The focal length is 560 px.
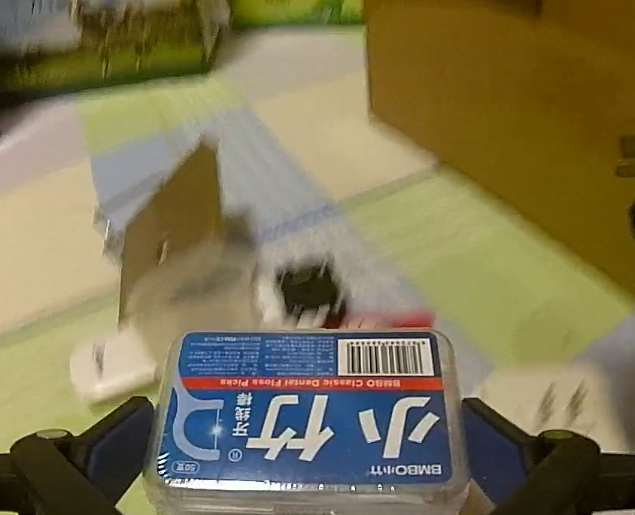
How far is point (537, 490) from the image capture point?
76 millimetres

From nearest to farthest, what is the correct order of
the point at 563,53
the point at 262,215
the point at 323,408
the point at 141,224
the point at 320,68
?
the point at 323,408 → the point at 563,53 → the point at 141,224 → the point at 262,215 → the point at 320,68

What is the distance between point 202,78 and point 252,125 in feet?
0.409

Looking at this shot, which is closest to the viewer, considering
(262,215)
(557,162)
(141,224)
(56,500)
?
(56,500)

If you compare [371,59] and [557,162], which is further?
[371,59]

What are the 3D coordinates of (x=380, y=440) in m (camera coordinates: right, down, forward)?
(0.015, 0.043, 0.127)

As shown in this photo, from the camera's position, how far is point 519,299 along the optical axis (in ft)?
0.951

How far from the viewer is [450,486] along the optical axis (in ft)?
0.390

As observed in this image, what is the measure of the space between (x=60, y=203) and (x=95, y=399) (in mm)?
196

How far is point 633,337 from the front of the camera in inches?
10.24

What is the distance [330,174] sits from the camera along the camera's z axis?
15.34 inches

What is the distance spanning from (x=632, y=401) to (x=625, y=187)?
105 millimetres

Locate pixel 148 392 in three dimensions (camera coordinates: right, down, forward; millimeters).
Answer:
(-82, 65, 258)

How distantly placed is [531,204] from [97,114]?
1.295 feet

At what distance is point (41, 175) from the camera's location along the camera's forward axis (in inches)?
16.64

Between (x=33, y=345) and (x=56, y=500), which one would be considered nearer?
(x=56, y=500)

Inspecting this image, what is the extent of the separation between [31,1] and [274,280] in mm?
396

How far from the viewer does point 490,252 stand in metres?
0.320

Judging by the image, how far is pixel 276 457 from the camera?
0.125 metres

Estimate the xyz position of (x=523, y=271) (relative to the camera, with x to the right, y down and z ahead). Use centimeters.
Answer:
(11.8, 0.7, 30.6)

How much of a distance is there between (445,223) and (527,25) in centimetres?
13.3

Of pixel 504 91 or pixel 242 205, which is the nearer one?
pixel 504 91

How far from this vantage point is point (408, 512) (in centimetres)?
12.1
